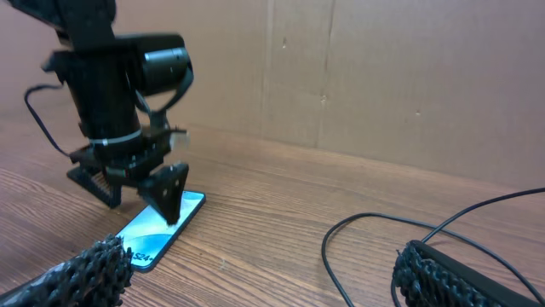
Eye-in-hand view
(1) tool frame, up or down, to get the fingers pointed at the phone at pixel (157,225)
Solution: Down
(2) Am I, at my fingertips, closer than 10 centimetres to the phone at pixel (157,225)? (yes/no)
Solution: No
